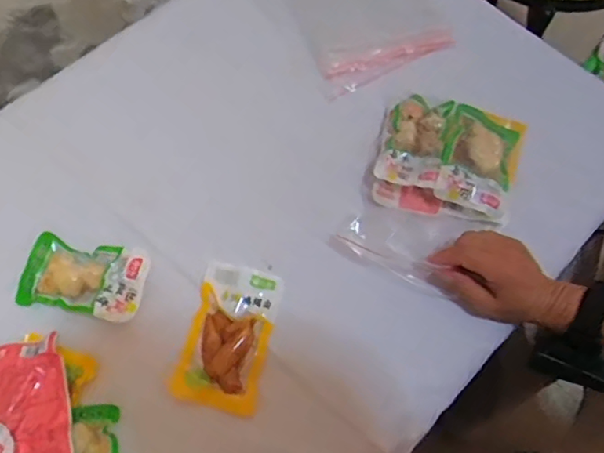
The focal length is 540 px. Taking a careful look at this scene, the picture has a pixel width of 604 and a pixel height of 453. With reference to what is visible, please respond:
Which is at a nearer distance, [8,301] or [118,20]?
[8,301]

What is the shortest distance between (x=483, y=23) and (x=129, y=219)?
1.663 ft

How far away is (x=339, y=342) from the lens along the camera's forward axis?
1.751 ft

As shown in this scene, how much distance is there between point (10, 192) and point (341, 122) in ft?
1.225

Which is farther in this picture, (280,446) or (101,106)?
(101,106)

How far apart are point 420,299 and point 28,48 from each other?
0.661 metres

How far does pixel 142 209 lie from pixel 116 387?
18.4cm

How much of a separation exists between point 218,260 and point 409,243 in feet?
0.667

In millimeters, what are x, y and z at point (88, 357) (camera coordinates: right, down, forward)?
(-200, 123, 503)

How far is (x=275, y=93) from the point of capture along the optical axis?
627 millimetres

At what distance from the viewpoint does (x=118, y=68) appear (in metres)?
0.611

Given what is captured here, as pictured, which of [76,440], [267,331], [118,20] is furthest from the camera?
[118,20]

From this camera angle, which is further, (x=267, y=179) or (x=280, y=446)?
(x=267, y=179)

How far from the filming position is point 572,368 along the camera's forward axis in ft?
1.674

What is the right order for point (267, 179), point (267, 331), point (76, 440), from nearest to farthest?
point (76, 440) → point (267, 331) → point (267, 179)

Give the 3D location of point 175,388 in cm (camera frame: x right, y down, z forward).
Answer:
(-11.6, 14.8, 49.0)

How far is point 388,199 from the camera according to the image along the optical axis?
590mm

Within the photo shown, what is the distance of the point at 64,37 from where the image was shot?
805 mm

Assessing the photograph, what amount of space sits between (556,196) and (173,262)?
1.445ft

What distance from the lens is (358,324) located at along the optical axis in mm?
544

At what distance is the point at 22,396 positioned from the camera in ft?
1.527

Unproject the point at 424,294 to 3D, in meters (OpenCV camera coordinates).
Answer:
(0.127, 0.070, 0.556)

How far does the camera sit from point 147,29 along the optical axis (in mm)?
638
